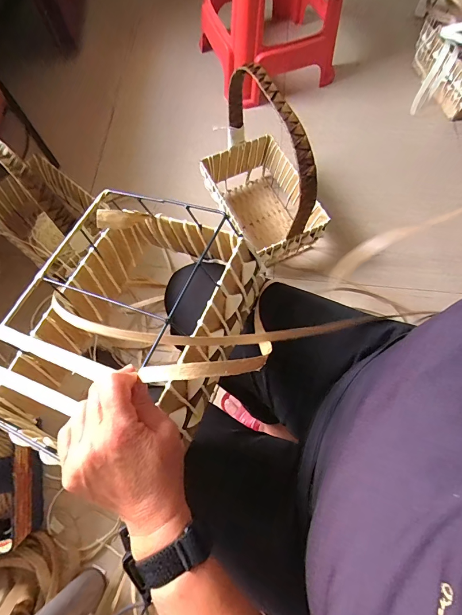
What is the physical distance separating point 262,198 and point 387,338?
759 millimetres

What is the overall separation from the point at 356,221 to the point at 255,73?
947 mm

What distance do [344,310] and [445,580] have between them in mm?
381

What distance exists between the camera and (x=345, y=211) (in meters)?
1.495

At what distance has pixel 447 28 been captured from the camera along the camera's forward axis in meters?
1.210

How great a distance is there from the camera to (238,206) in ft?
3.556

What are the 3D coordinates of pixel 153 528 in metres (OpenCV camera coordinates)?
(-0.059, 0.168, 0.265)

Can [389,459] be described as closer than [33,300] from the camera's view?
Yes

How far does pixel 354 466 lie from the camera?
254mm

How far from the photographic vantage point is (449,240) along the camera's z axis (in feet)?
3.528

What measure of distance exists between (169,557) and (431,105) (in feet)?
5.253

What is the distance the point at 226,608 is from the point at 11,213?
1146mm

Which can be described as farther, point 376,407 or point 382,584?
point 376,407

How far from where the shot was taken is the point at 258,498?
1.411 ft

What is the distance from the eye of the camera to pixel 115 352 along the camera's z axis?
94.3 cm

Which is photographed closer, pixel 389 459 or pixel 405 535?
pixel 405 535

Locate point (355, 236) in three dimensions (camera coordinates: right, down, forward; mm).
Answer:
(560, -322, 1550)

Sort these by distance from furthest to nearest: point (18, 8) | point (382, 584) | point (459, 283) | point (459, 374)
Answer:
point (18, 8), point (459, 283), point (459, 374), point (382, 584)

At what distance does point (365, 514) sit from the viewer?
22.8 centimetres

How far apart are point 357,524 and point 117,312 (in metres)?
0.831

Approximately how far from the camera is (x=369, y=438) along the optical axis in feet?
0.837

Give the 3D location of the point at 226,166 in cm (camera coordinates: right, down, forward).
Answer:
(-1.5, -43.0, 104.8)

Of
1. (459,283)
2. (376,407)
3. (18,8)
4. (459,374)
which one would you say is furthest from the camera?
(18,8)
